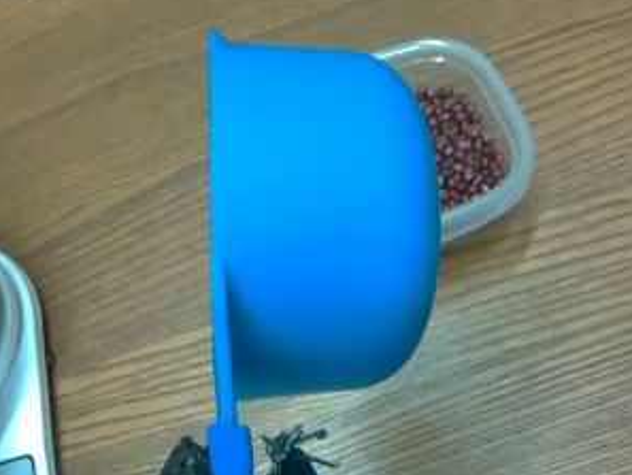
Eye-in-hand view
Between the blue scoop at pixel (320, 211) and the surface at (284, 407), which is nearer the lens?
the blue scoop at pixel (320, 211)
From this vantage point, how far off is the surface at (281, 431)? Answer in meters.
0.388 m
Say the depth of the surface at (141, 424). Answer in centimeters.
40.4 cm
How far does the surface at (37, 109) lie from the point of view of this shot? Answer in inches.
20.6 in
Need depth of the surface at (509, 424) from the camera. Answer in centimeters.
37.2 cm
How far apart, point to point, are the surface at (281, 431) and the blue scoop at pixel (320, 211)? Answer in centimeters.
29.8 cm
